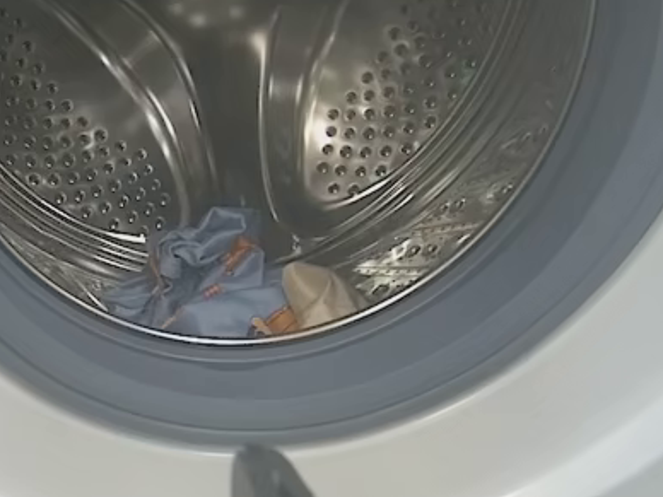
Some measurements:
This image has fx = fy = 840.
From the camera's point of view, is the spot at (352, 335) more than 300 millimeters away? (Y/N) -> Y
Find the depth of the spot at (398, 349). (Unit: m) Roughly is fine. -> 0.40 meters
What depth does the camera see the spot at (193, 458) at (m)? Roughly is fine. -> 0.39 meters
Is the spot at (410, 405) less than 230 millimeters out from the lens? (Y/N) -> N
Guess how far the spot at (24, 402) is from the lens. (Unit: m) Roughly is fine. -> 0.36 meters
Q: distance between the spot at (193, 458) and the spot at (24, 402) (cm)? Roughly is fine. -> 9 centimeters
